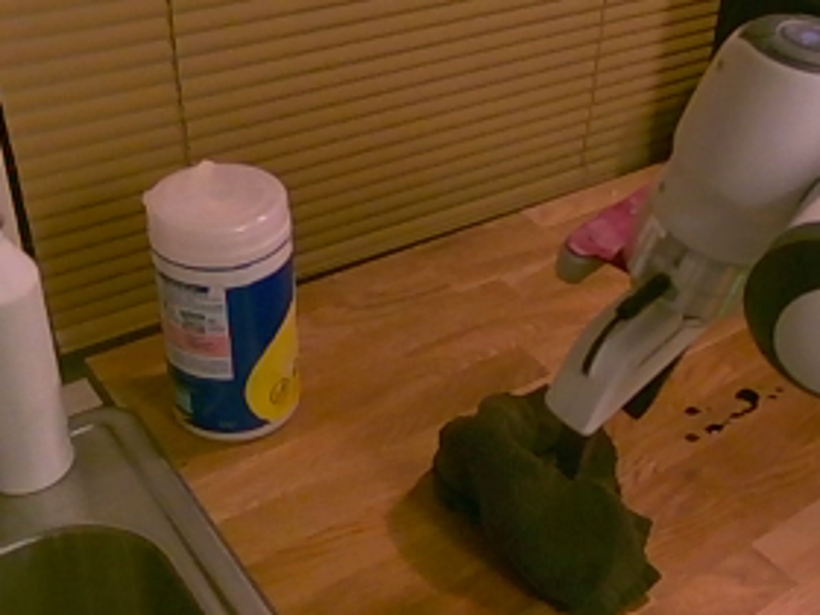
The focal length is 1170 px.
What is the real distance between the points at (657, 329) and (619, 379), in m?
0.038
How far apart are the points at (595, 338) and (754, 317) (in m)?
0.102
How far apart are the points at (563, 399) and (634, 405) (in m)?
0.178
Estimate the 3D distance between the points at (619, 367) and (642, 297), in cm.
4.3
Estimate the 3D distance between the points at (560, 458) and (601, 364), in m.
0.149
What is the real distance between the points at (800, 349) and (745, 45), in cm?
16.7
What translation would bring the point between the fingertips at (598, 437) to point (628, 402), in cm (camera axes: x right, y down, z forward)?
2.3, -2.3, 2.5
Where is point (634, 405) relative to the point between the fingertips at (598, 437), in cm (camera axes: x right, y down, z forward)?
2.7, -2.1, 2.2
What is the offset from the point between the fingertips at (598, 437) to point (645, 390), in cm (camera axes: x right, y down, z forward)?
3.5, -3.3, 0.8
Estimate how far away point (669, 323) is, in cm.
70.2
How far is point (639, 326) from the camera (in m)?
0.688
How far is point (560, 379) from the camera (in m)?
0.697
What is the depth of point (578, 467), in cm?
79.5
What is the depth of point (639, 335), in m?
0.682
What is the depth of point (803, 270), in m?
0.564
